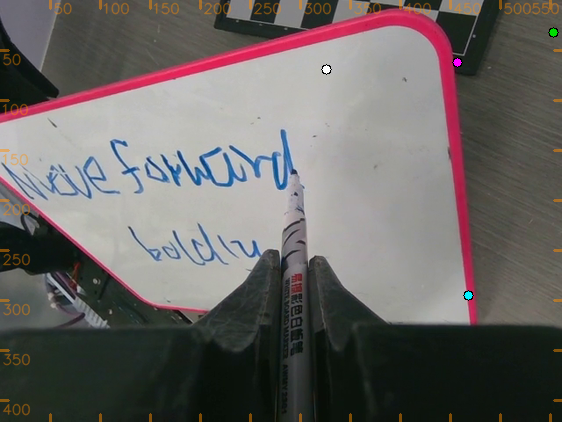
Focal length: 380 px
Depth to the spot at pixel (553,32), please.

31.9 cm

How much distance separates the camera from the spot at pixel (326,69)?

18.4 cm

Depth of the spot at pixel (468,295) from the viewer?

28.1 cm

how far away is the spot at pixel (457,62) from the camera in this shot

34.4 cm

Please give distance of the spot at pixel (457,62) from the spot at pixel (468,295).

21.4 cm

